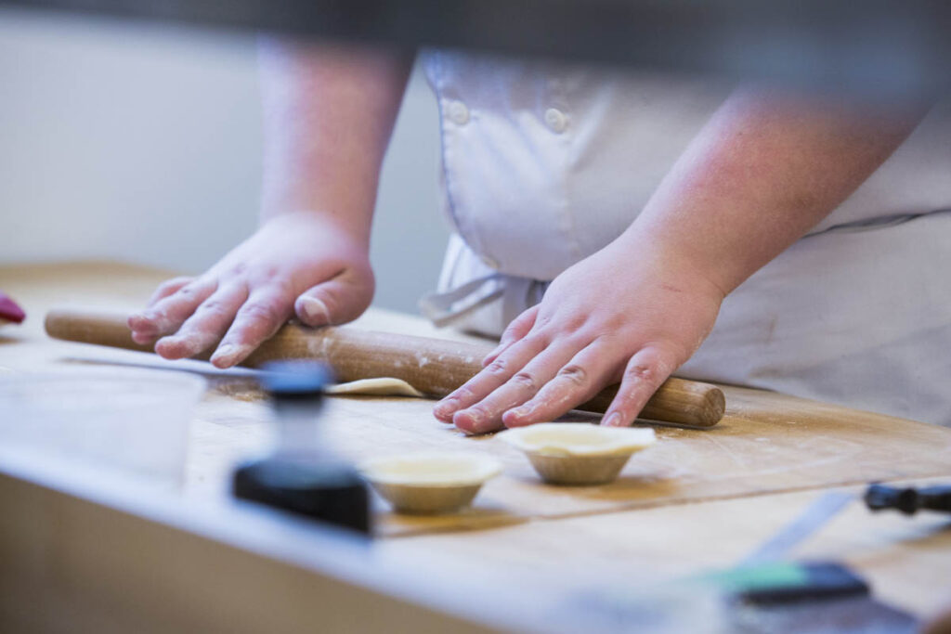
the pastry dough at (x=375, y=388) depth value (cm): 116.4
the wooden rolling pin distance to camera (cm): 119.5
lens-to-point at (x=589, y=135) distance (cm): 131.7
